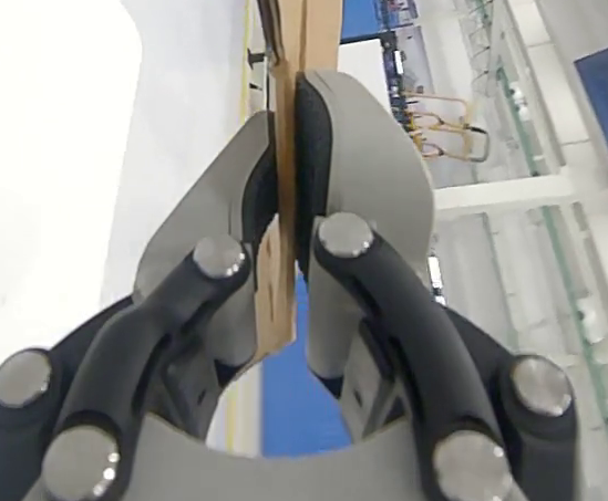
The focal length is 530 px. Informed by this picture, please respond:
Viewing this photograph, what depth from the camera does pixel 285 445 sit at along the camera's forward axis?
3.281m

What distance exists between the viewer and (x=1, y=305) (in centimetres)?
59.6

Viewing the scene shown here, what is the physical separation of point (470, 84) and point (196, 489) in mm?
5602

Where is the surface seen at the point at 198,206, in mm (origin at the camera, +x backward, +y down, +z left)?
(-101, -8, 18)

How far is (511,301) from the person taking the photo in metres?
5.168

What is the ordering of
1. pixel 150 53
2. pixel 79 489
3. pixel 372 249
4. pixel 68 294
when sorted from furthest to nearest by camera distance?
pixel 150 53
pixel 68 294
pixel 372 249
pixel 79 489

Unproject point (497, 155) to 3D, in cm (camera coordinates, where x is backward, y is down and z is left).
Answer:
(-486.8, -84.0, -179.2)

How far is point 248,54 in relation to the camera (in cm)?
444.8

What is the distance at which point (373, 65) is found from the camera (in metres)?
4.079

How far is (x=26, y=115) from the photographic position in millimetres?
621

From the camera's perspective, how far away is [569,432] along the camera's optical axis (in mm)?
74

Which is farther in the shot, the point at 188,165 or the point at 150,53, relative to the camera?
the point at 188,165

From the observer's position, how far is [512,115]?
4911mm

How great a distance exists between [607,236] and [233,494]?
5468 millimetres

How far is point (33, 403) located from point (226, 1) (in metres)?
4.396

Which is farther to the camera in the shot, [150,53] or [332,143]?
[150,53]

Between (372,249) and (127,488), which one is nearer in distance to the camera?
(127,488)

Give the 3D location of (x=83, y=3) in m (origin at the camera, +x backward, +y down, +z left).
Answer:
(-0.742, -0.367, 0.330)

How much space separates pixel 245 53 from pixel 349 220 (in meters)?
4.725

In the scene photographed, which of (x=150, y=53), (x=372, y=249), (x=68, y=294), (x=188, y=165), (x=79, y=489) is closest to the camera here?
(x=79, y=489)

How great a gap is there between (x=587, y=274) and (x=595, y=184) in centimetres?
161.4

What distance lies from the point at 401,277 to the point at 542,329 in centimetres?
564.1

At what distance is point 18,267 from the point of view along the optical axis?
0.621 m
